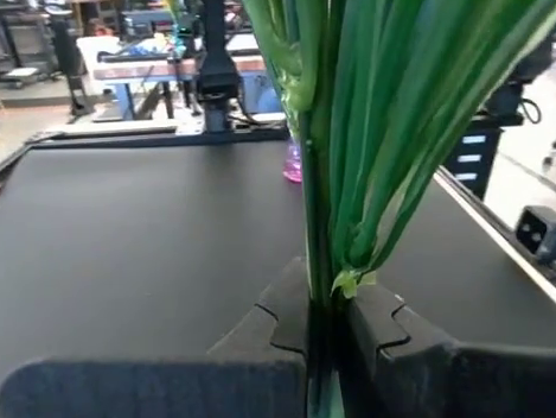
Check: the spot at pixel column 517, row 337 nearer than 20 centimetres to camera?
No
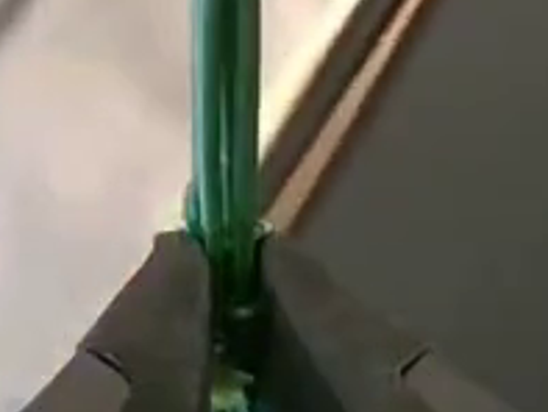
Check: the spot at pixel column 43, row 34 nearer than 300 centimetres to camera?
Yes
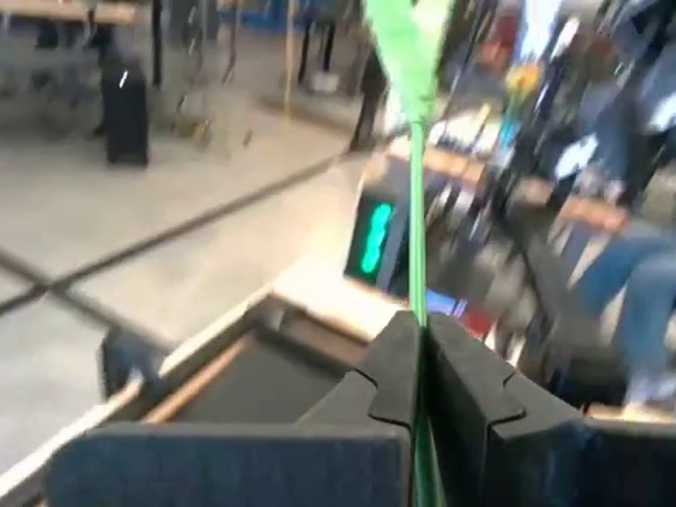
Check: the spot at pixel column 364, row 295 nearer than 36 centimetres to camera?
No
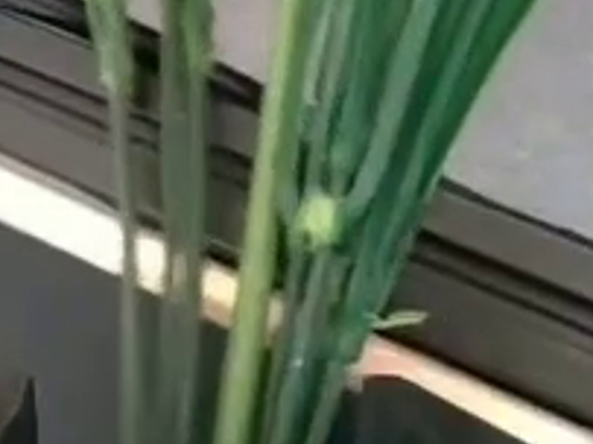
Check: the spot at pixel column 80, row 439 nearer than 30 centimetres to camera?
Yes
